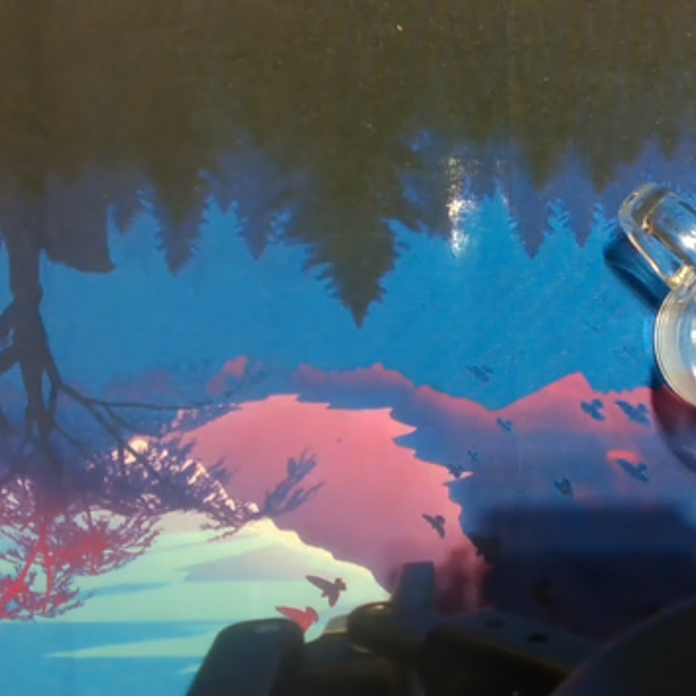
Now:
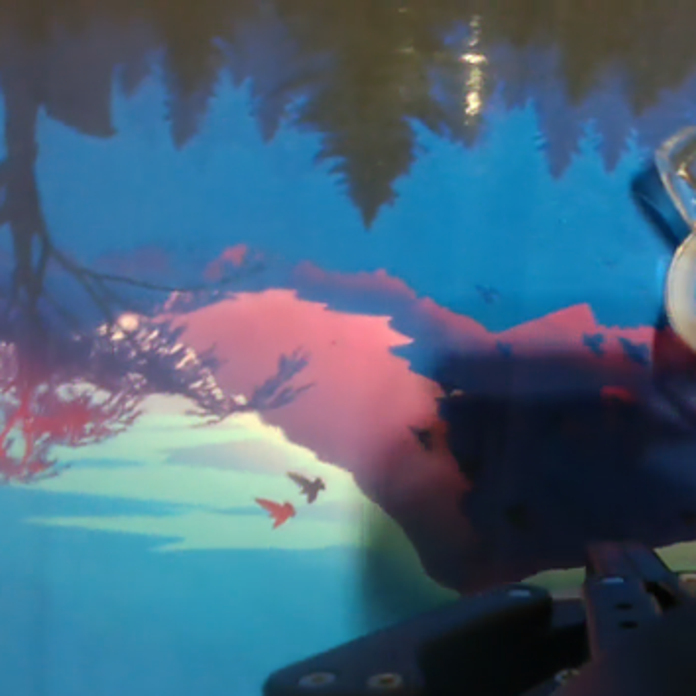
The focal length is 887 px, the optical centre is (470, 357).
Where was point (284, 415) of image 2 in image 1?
[297, 518]
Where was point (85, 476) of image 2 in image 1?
[108, 603]
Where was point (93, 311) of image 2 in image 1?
[104, 438]
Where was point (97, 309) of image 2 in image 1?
[108, 436]
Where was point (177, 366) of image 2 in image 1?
[189, 482]
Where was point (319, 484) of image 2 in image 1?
[339, 585]
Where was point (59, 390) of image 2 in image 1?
[76, 519]
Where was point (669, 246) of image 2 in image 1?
[651, 308]
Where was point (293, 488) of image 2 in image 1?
[314, 592]
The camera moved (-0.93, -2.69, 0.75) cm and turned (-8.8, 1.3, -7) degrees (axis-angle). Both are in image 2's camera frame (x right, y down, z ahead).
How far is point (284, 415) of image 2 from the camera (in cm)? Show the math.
Match in image 1: (297, 518)
Lens distortion: small
Without the rotation = (297, 518) rotated by (8.8, -1.3, 7) degrees = (269, 358)
Parallax in y = 358 − 415 = -57 px
Pixels from centre = 358 − 357 = 1 px
Depth = (focal length × move down − pixels from centre × move ahead) ÷ parallax = (887 × (-2.69) − 1 × 0.75) ÷ (-57) = (-2386.03 − 0.75) ÷ (-57) = -2386.78 ÷ (-57) = 41.9 cm
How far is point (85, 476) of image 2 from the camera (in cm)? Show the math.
Match in image 1: (108, 603)
Lens distortion: small
Without the rotation = (108, 603) rotated by (8.8, -1.3, 7) degrees = (75, 417)
Parallax in y = 417 − 476 = -59 px
Pixels from centre = 417 − 357 = 60 px
Depth = (focal length × move down − pixels from centre × move ahead) ÷ parallax = (887 × (-2.69) − 60 × 0.75) ÷ (-59) = (-2386.03 − 45) ÷ (-59) = -2431.03 ÷ (-59) = 41.2 cm
